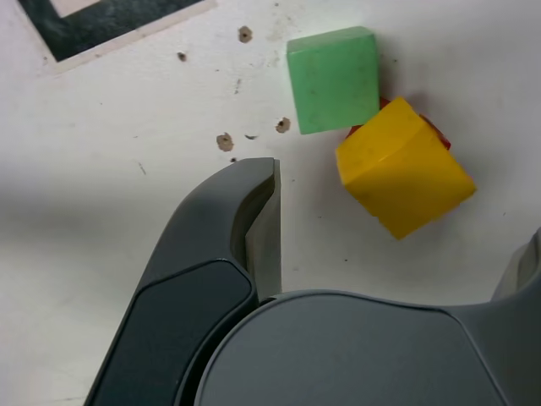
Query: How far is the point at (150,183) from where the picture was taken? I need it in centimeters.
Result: Roughly 23.8 centimeters.
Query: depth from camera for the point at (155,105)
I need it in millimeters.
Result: The point at (155,105) sits about 206 millimeters away.
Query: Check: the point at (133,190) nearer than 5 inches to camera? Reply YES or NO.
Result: NO
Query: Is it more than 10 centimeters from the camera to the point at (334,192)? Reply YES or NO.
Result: YES
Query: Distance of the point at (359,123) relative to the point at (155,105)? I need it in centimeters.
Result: Roughly 12.5 centimeters.
